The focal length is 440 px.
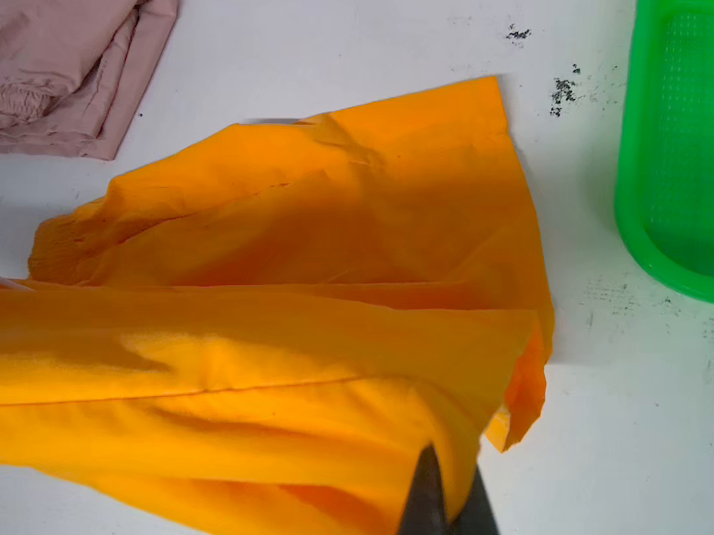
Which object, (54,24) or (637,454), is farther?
(54,24)

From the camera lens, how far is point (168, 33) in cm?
61.5

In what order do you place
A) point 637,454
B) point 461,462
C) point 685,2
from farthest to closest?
point 685,2
point 637,454
point 461,462

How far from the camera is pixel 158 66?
0.603 meters

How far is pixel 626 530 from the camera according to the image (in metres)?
0.320

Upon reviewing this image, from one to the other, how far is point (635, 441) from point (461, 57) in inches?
15.61

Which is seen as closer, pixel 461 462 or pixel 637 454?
pixel 461 462

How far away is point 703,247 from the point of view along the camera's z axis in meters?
0.341

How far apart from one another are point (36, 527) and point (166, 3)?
54.8 cm

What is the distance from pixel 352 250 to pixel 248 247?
3.95 inches

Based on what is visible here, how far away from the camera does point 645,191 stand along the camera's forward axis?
368 mm

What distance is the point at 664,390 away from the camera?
0.330 metres

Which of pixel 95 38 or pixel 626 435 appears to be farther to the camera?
pixel 95 38

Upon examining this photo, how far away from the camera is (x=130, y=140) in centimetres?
57.8

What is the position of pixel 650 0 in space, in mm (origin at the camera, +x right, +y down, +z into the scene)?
(251, -214, 319)

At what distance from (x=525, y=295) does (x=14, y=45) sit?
2.283ft

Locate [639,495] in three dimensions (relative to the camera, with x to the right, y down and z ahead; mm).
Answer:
(217, 163, 321)

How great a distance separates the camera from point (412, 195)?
0.442 m

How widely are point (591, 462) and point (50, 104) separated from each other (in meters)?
0.701

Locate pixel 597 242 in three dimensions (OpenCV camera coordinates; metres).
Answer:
(0.223, -0.021, 0.375)

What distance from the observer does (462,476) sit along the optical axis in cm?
8.5

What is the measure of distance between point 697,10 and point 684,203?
0.727ft

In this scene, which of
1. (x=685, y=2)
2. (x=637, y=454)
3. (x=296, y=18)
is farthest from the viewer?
(x=296, y=18)
